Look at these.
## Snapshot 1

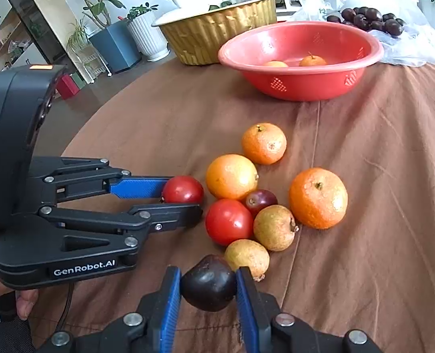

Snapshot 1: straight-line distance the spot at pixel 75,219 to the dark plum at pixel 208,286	0.081 m
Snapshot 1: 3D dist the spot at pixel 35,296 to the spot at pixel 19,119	0.149 m
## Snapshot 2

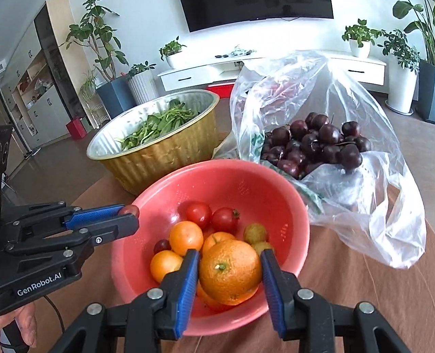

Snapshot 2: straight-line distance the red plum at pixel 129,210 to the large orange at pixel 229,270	0.110 m
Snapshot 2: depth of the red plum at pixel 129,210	0.169 m
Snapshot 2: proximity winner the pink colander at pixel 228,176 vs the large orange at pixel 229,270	The large orange
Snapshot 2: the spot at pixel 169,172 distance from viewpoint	0.295 m
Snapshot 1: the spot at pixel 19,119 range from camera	0.072 m
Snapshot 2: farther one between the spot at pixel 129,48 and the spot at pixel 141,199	The spot at pixel 129,48
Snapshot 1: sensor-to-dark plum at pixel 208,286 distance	0.101 m
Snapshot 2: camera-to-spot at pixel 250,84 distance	0.245 m
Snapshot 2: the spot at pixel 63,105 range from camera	2.540 m
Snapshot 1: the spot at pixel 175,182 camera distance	0.186 m
